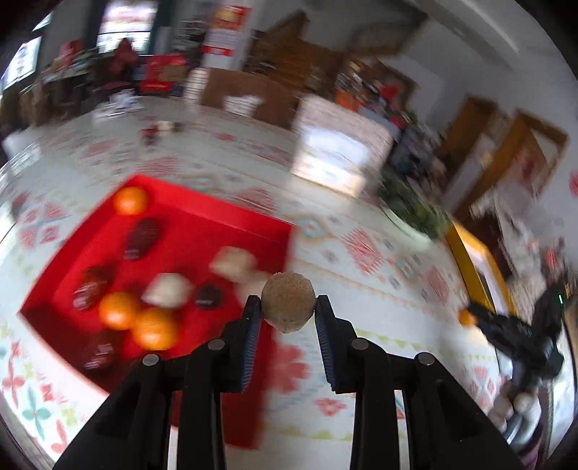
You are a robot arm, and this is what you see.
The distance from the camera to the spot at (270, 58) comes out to 110.2 inches.
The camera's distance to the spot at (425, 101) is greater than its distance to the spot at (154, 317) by 124.7 inches.
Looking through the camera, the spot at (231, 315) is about 7.8 inches away.
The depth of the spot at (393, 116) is 89.2 inches.
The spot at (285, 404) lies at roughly 6.2 inches from the camera.
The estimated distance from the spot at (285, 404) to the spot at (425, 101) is 209.3 inches.
